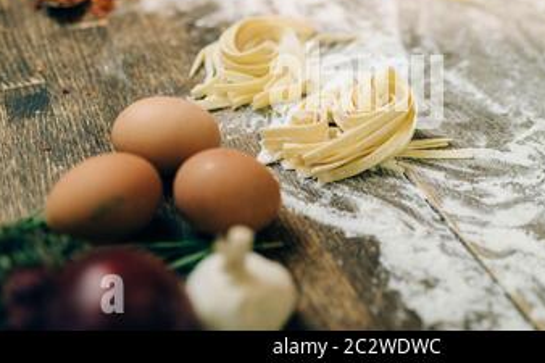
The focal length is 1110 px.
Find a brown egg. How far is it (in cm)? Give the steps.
Position in the image: (105, 197)
Edge pixels: (45, 215), (160, 181)
Apparent span = sqrt((160 - 45)^2 + (215 - 181)^2) = 120 px
Real span: about 5.8 cm
Depth = focal length * real span / apparent span = 1110 * 5.8 / 120 = 53.6 cm
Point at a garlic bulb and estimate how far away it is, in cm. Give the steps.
Position in the image: (241, 287)
Edge pixels: (197, 265), (291, 313)
Apparent span = sqrt((291 - 197)^2 + (313 - 265)^2) = 106 px
Real span: about 4.9 cm
Depth = focal length * real span / apparent span = 1110 * 4.9 / 106 = 51.3 cm
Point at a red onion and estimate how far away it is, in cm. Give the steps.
Position in the image: (120, 294)
Edge pixels: (57, 292), (186, 296)
Apparent span = sqrt((186 - 57)^2 + (296 - 292)^2) = 129 px
Real span: about 5.7 cm
Depth = focal length * real span / apparent span = 1110 * 5.7 / 129 = 49.0 cm
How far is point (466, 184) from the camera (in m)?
0.63
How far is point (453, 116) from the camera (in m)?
0.69
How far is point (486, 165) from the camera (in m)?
0.65
